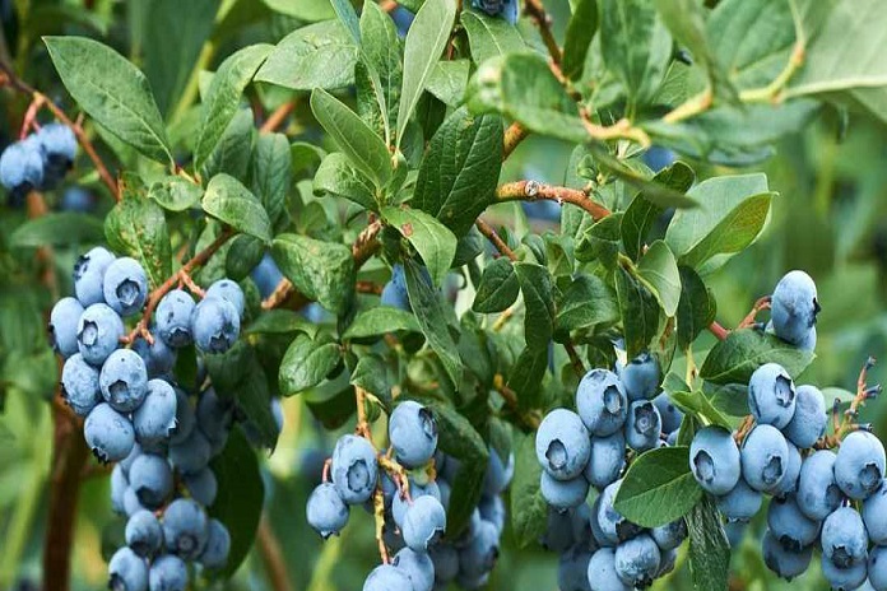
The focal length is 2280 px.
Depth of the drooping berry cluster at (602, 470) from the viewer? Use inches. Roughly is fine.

20 in

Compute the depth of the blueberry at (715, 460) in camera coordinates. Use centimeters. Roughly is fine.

49 cm

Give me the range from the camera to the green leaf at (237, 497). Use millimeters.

585 mm

